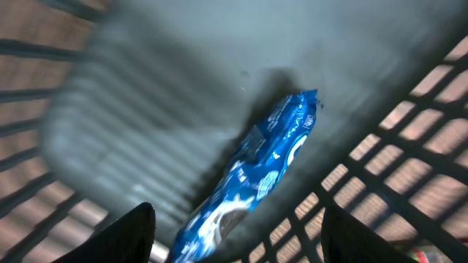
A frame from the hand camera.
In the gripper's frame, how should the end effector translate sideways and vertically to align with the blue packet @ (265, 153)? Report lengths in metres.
right 0.024 m; down 0.020 m
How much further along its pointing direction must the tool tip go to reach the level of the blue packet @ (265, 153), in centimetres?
8.2 cm
